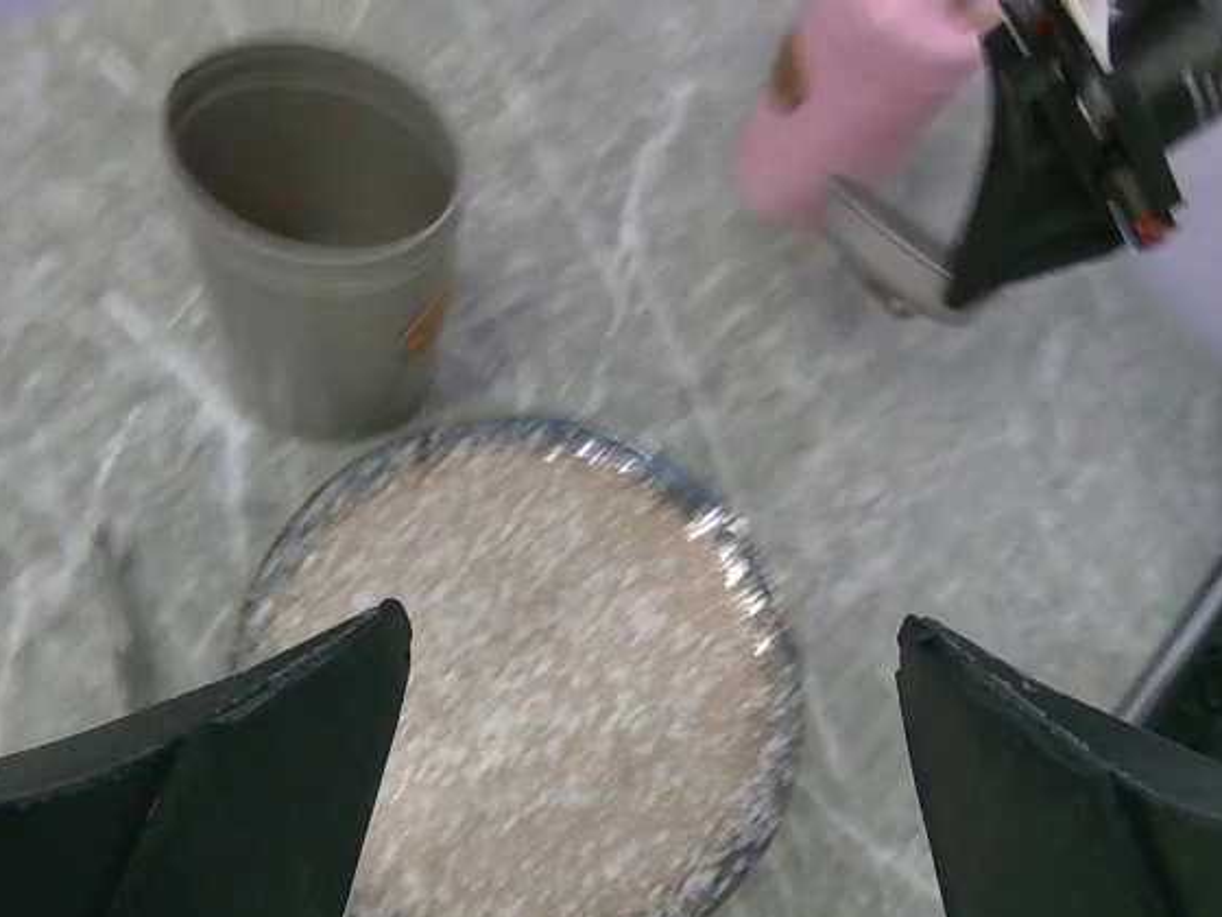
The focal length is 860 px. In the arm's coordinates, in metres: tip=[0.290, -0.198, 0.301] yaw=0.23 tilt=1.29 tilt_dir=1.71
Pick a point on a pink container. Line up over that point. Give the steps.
Pink container: pixel (858, 105)
Spot straight below the gripper: (481, 784)
Offset right in the picture ≈ 0.163 m
Offset up in the picture ≈ 0.377 m
Picture right, in the arm's axes = (cos(yaw), sin(yaw)) = (cos(0.23), sin(0.23)) = (0.974, 0.228)
Picture up, in the arm's axes = (-sin(yaw), cos(yaw)) = (-0.228, 0.974)
Move = offset right × picture right + offset up × picture up = 0.163 × (0.974, 0.228) + 0.377 × (-0.228, 0.974) = (0.073, 0.404) m
Target = tip + move = (0.290, -0.198) + (0.073, 0.404) = (0.363, 0.206) m
Length of the move = √(0.073² + 0.404²) = 0.411 m
Lined up before the move (within 0.02 m)? 0.411 ≥ 0.02, so no
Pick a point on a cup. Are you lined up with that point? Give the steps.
Cup: pixel (317, 230)
Spot straight below the gripper: (481, 784)
Offset right in the picture ≈ -0.113 m
Offset up in the picture ≈ 0.256 m
Picture right, in the arm's axes = (cos(yaw), sin(yaw)) = (cos(0.23), sin(0.23)) = (0.974, 0.228)
Picture up, in the arm's axes = (-sin(yaw), cos(yaw)) = (-0.228, 0.974)
Move = offset right × picture right + offset up × picture up = -0.113 × (0.974, 0.228) + 0.256 × (-0.228, 0.974) = (-0.168, 0.224) m
Target = tip + move = (0.290, -0.198) + (-0.168, 0.224) = (0.122, 0.026) m
Length of the move = √((-0.168)² + 0.224²) = 0.280 m
Lined up (within 0.02 m)? 0.280 ≥ 0.02, so no
